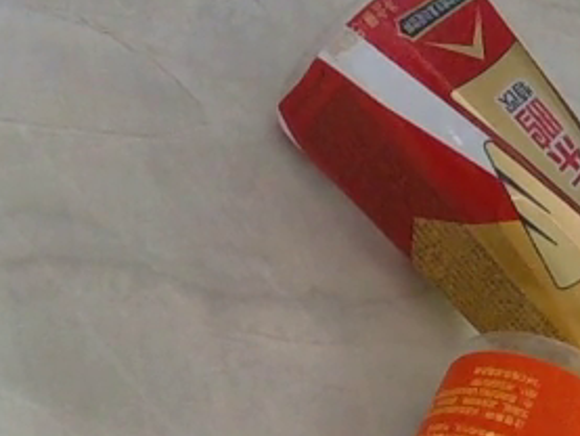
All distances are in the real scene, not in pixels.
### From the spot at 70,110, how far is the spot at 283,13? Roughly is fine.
97 mm

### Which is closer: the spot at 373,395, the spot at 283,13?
the spot at 373,395

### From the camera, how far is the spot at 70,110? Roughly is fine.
261 mm

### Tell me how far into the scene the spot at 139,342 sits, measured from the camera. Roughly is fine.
237 mm

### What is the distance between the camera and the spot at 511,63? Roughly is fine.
257 mm

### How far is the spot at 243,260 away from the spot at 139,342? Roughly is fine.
45 mm

